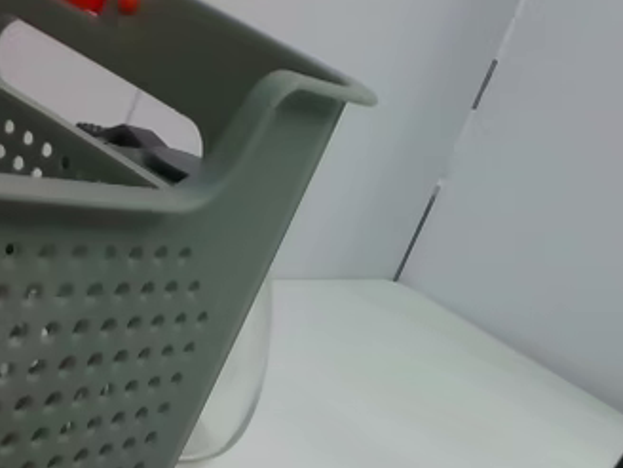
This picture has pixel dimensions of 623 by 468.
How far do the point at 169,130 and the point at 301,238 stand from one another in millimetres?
195

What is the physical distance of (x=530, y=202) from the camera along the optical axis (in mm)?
959

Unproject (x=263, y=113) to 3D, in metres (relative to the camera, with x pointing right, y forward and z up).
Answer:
(-0.012, 0.295, 0.030)

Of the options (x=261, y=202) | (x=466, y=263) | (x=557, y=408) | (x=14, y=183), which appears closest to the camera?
(x=14, y=183)

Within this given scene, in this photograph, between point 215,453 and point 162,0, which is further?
point 215,453

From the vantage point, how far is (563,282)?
3.096ft

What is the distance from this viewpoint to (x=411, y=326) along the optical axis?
0.898 m

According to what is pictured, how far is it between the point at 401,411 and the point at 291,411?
3.83 inches

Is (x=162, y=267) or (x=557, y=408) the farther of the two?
(x=557, y=408)

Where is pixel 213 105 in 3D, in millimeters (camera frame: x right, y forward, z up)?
(-33, 403, 43)

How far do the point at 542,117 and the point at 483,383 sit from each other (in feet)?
0.813

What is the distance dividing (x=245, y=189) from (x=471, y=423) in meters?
0.455

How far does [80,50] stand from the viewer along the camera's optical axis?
439 millimetres

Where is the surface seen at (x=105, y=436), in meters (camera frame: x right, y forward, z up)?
(-0.057, 0.320, -0.056)

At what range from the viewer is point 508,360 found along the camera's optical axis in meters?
0.920

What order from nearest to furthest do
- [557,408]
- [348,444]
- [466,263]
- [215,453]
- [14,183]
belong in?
[14,183] < [215,453] < [348,444] < [557,408] < [466,263]

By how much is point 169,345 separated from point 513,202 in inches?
26.60

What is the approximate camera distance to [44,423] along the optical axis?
0.293 metres

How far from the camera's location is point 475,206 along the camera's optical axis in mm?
983

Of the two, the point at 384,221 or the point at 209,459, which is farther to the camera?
the point at 384,221

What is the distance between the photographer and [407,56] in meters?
0.866

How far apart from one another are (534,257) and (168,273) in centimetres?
68.6

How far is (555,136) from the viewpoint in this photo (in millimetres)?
949
